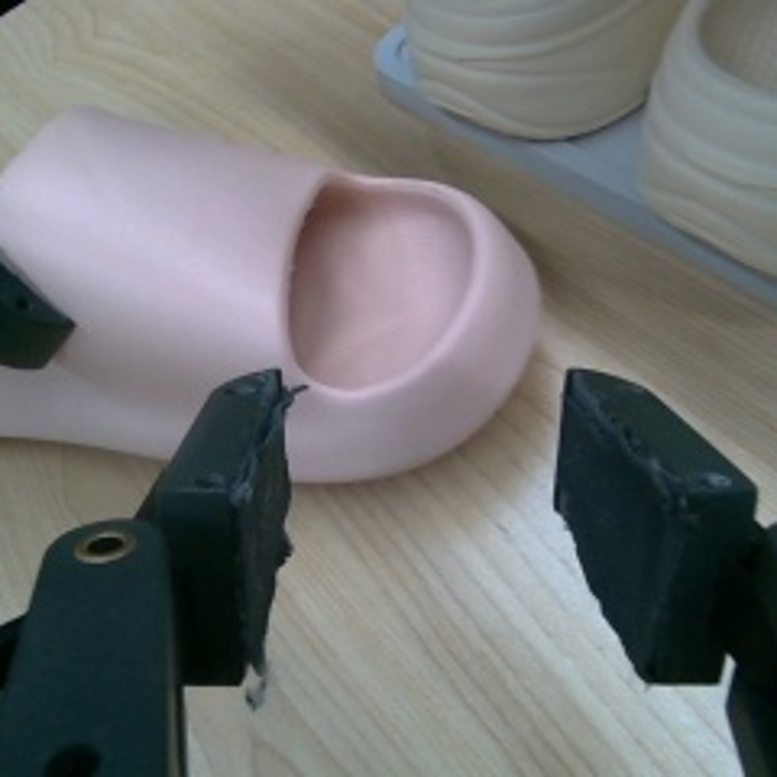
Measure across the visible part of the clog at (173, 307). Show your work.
True size ≈ 9.0 cm
Edge pixels: (155, 456), (194, 138)
Size in the image = √((194 - 155)² + (456 - 138)²) = 320 px
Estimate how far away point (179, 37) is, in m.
0.362
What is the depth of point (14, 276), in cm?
16.8
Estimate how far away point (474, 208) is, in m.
0.186
